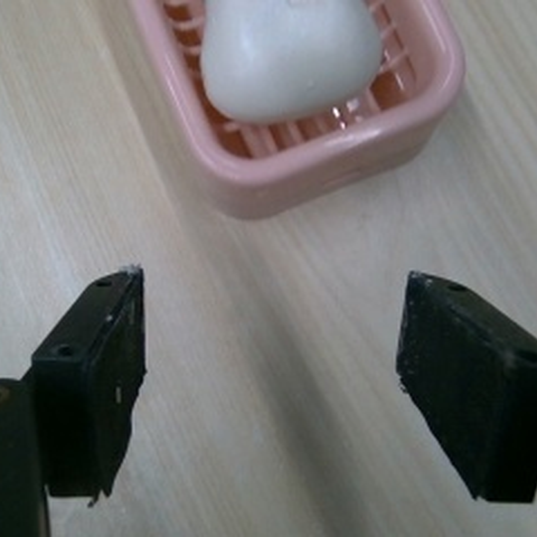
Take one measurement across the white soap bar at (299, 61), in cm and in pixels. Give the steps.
Real size ≈ 4.8 cm
Edge pixels: (202, 61), (379, 61)
Apparent size = 379 - 202 = 177 px
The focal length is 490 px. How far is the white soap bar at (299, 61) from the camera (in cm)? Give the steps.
Depth = focal length · real size / apparent size = 490 · 4.8 / 177 = 13.3 cm
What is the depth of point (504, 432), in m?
0.069
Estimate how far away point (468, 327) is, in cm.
7.7
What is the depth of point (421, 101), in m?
0.137
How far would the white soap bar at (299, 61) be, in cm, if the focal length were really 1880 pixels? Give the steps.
Depth = focal length · real size / apparent size = 1880 · 4.8 / 177 = 51.0 cm
